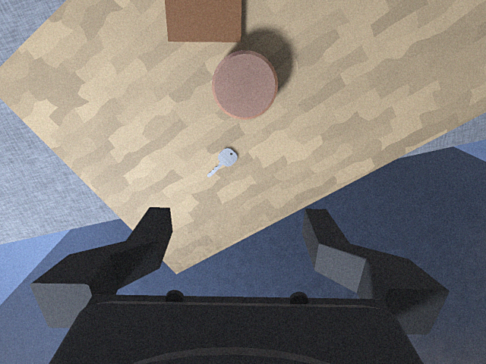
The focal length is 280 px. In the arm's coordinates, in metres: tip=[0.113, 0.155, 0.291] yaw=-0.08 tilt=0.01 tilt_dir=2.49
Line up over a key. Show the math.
Key: at (225, 159)
Going straight down, the gripper lands at: (239, 108)
Error right in the image ≈ -0.020 m
Error up in the image ≈ -0.085 m
Image right, in the arm's axes = (cos(yaw), sin(yaw)) = (cos(-0.08), sin(-0.08)) = (0.997, -0.080)
Image up, in the arm's axes = (-sin(yaw), cos(yaw)) = (0.080, 0.997)
Move = error right × image right + error up × image up = -0.020 × (0.997, -0.080) + (-0.085) × (0.080, 0.997) = (-0.027, -0.083) m
Target = tip + move = (0.113, 0.155) + (-0.027, -0.083) = (0.086, 0.072) m
Distance to move = √((-0.027)² + (-0.083)²) = 0.087 m
Lined up already (within 0.02 m)? 0.087 ≥ 0.02, so no
